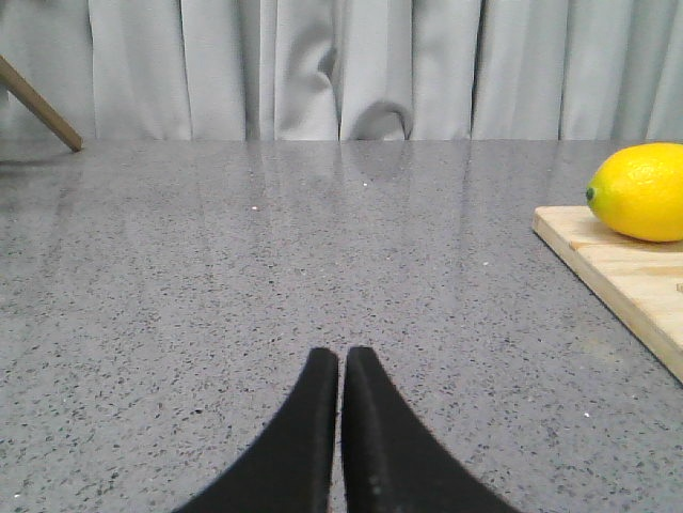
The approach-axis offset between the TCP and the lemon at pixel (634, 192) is 21.6 centimeters.
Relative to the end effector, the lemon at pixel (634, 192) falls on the right.
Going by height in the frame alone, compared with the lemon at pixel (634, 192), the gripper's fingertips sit lower.
